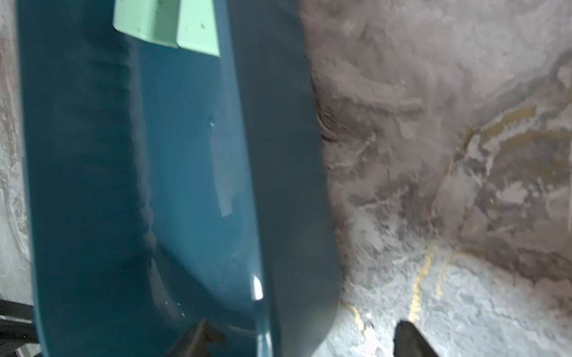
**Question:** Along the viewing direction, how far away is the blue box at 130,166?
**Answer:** I'd estimate 9.0 inches.

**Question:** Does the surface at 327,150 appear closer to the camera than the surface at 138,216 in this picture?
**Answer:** yep

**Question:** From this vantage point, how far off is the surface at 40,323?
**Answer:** 7.4 inches from the camera.

